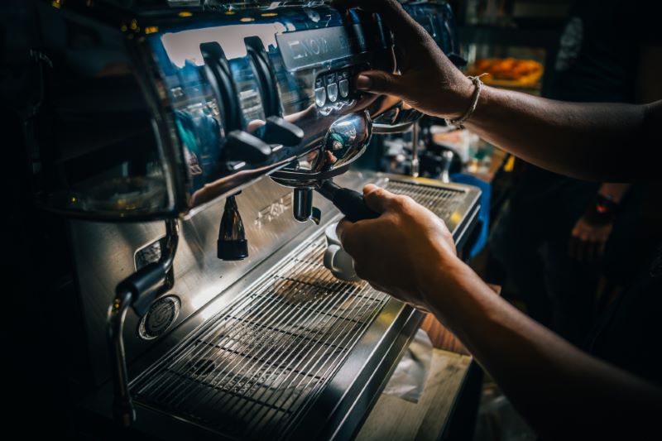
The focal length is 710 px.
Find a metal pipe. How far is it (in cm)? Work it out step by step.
Pixel: (414, 150)
Edge pixels: (414, 122), (414, 177)
Size in the image = 177 - 122 = 55 px
Real size ≈ 10.5 cm
Distance = focal length × real size / size in the image = 710 × 10.5 / 55 = 135.5 cm
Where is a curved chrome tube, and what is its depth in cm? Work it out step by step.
Pixel: (141, 304)
Edge pixels: (114, 418), (167, 219)
Size in the image = √((167 - 114)² + (418 - 219)²) = 206 px
Real size ≈ 20.6 cm
Distance = focal length × real size / size in the image = 710 × 20.6 / 206 = 71.0 cm
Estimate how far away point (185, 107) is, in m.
0.640
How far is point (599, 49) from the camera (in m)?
1.659
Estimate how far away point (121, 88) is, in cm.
62.2
